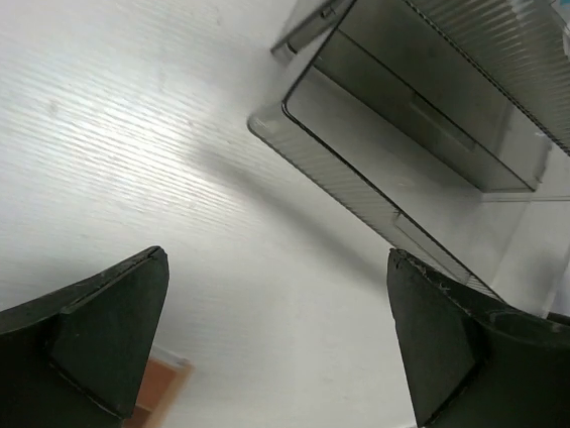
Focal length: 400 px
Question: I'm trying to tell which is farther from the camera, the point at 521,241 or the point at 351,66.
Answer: The point at 521,241.

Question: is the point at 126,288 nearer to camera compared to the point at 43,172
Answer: Yes.

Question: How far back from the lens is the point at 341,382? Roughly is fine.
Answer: Roughly 316 millimeters.

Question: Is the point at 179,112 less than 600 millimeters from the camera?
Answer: Yes.

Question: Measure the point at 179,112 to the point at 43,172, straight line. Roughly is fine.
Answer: Roughly 87 millimeters.

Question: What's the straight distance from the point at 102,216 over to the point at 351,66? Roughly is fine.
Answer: Roughly 191 millimeters.

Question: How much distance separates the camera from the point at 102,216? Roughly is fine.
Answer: Roughly 240 millimeters.

